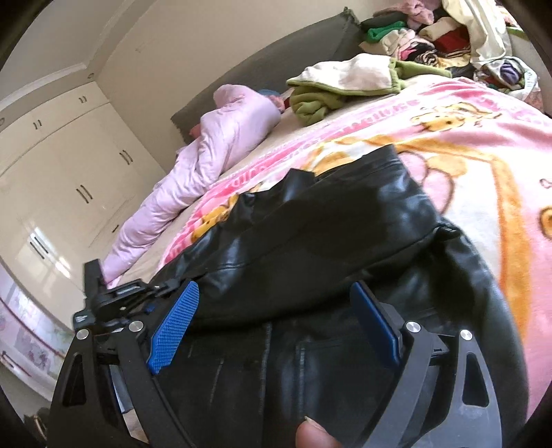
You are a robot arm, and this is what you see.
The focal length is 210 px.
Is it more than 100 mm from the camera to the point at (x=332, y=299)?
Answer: yes
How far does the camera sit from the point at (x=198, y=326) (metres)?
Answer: 0.247
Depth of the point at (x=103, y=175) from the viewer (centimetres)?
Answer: 177.3
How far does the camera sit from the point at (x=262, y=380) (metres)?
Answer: 0.156
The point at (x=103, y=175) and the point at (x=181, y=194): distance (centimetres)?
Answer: 187.2
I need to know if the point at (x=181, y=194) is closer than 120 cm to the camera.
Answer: yes
